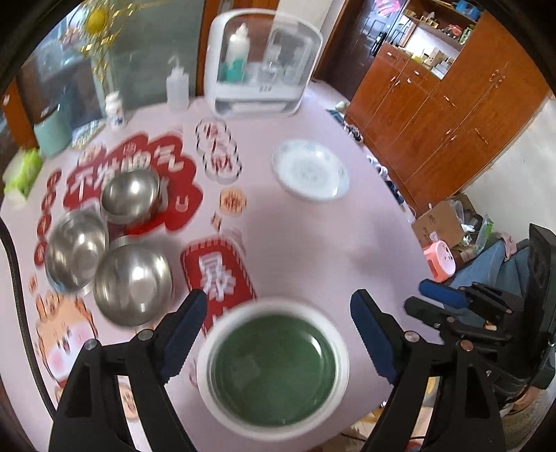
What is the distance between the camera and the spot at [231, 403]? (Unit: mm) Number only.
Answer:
229
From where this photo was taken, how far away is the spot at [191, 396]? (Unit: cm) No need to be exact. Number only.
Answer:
23
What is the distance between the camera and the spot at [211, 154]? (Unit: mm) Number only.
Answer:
427
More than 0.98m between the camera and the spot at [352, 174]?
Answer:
no
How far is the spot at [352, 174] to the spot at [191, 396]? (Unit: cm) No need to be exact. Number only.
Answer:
57
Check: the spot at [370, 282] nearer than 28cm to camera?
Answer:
no
